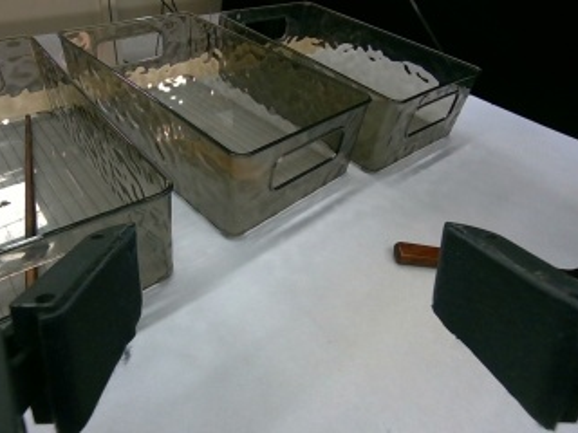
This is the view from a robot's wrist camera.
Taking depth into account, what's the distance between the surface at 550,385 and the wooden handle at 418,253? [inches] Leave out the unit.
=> 9.2
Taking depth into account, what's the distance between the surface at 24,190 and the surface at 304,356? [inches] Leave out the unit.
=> 9.8
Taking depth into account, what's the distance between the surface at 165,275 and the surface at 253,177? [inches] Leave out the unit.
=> 3.4
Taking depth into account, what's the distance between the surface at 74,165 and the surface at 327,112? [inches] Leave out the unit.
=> 9.1
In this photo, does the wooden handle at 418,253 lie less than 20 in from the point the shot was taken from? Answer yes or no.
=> yes
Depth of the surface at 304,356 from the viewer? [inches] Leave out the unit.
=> 9.1
